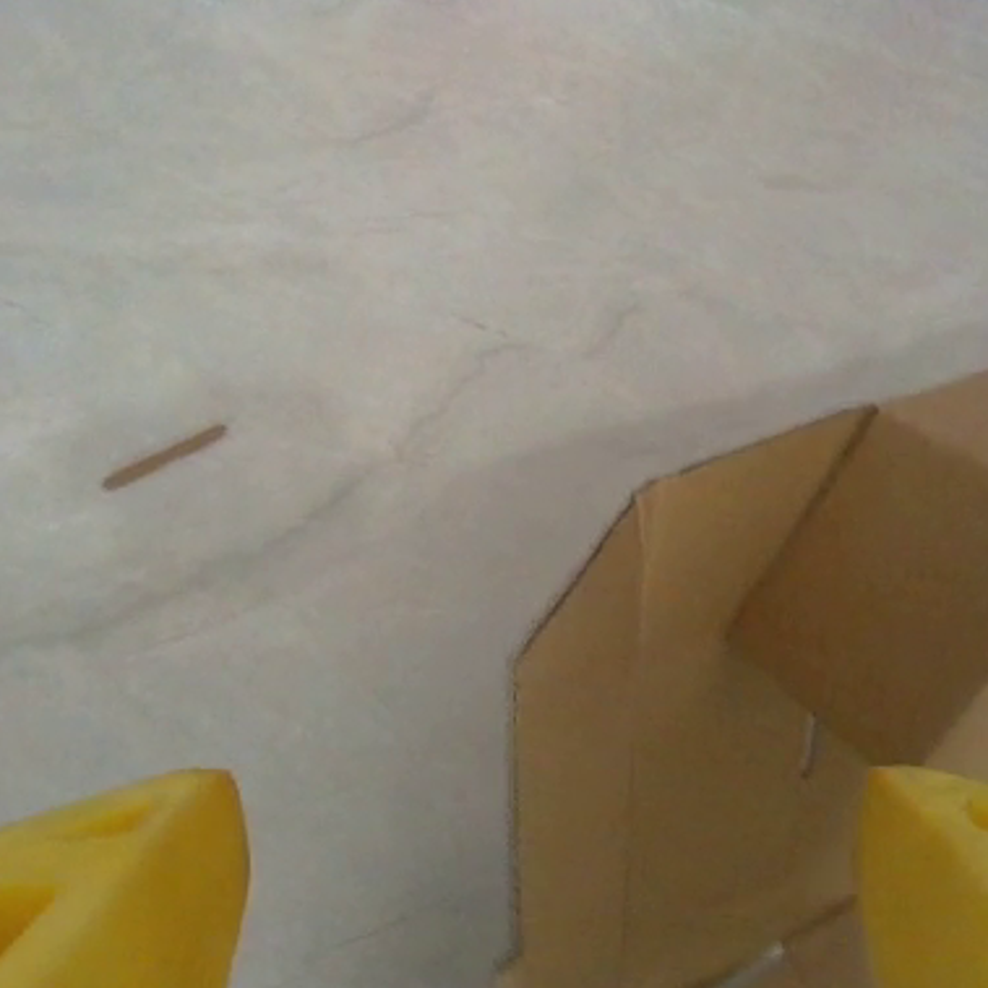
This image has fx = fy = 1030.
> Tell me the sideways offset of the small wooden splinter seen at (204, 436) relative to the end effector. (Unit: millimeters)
Left 102 millimeters
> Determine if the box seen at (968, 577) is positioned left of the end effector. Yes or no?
No
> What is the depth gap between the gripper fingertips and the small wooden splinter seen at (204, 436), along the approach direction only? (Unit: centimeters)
21.2 centimeters
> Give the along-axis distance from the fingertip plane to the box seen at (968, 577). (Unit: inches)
3.1 inches
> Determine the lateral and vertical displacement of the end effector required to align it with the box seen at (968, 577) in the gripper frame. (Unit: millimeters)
Right 72 millimeters, down 25 millimeters
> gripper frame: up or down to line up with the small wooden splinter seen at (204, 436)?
Down
